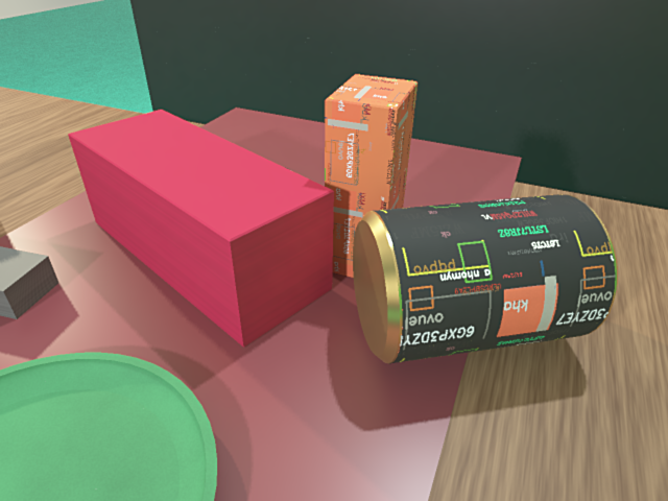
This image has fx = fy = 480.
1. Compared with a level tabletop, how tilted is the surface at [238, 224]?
0 degrees.
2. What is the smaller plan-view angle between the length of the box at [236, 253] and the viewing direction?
47 degrees.
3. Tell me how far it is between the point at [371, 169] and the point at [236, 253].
8.5cm.
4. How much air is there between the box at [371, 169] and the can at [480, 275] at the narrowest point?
0.7cm.
